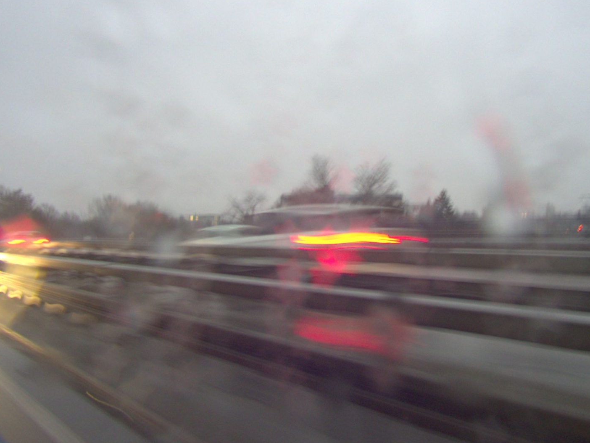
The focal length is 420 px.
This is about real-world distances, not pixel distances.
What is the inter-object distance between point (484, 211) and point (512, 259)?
0.43m

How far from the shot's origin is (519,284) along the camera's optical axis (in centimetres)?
368

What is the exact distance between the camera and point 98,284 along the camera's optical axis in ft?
30.9

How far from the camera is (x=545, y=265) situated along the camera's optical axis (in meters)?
3.16

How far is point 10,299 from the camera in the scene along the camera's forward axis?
29.2 feet

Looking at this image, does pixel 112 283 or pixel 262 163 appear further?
pixel 112 283

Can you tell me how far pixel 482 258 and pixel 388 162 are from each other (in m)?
3.60

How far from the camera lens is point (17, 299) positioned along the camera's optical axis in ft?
29.4

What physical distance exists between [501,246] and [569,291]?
0.67 meters

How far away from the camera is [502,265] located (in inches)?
136

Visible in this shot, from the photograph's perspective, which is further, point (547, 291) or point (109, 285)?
point (109, 285)

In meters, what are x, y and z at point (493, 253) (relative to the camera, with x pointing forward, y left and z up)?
(3.42, -1.66, -0.26)

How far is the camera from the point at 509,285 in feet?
12.1

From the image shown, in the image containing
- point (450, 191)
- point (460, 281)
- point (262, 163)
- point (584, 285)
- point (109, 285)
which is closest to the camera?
point (262, 163)

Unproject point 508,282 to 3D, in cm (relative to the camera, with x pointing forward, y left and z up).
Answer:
(373, -196, -54)

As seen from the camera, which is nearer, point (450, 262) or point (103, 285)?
point (450, 262)

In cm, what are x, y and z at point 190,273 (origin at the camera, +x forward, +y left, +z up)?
(701, 171, -83)

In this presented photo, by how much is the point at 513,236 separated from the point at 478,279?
0.69 metres

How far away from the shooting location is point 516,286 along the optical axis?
12.0 ft

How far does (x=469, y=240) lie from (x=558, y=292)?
80 centimetres

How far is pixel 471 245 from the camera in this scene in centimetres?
356

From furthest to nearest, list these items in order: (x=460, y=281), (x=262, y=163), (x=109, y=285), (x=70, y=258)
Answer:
(x=70, y=258) → (x=109, y=285) → (x=460, y=281) → (x=262, y=163)

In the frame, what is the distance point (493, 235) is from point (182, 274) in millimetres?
5692
